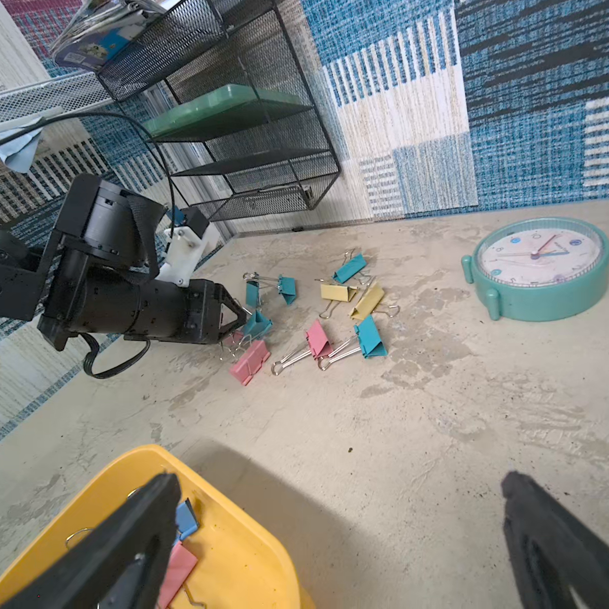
**The round teal clock is the target. Which way does the teal clip at x=370, y=343 have to move in the image to reach it, right or left?
1: left 2: right**
2

**Considering only straight-line distance, is the pink clip at x=256, y=356 within 70cm of the gripper's fingertips?
1: No 2: Yes**
2

